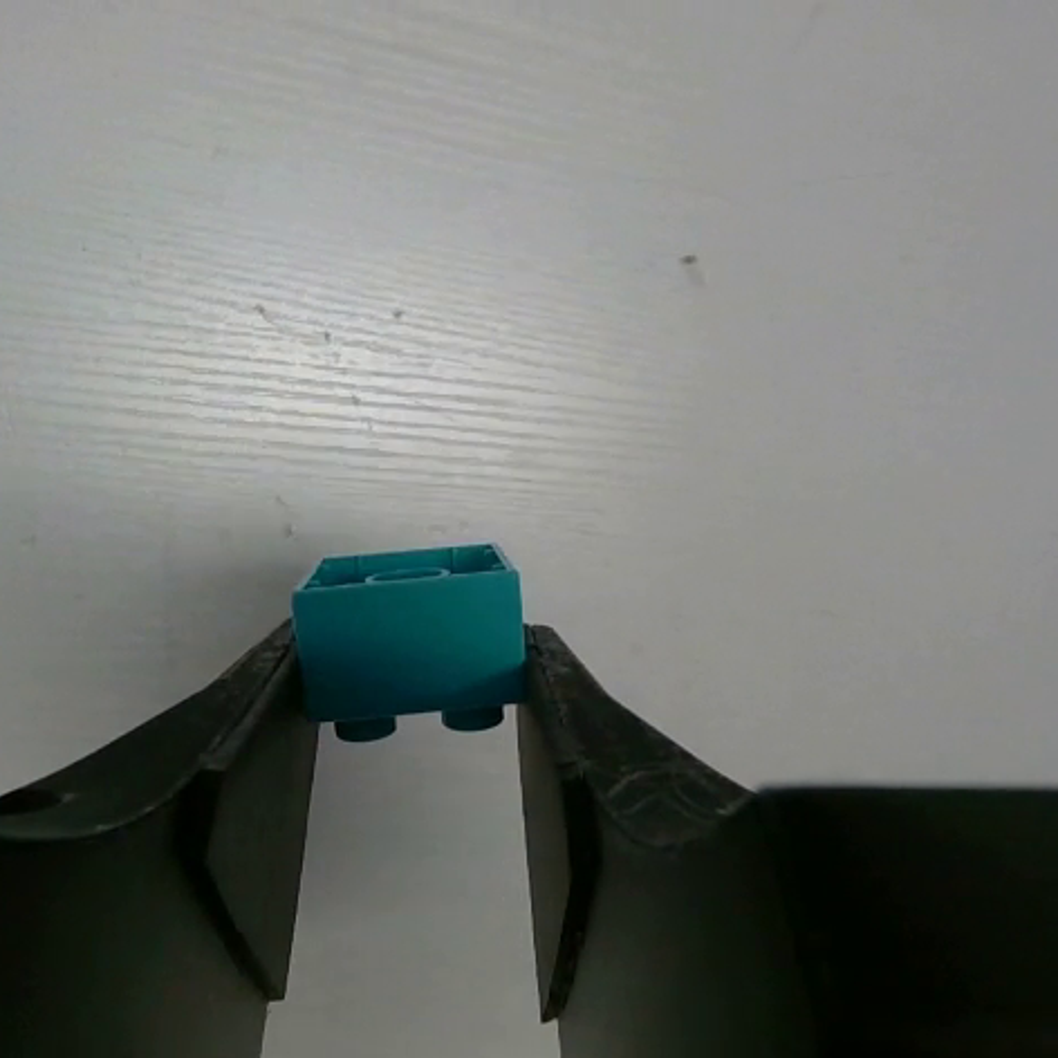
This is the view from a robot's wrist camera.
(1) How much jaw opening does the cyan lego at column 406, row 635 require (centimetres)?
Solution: 3 centimetres.
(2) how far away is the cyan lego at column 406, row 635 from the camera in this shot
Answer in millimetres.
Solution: 125 millimetres.
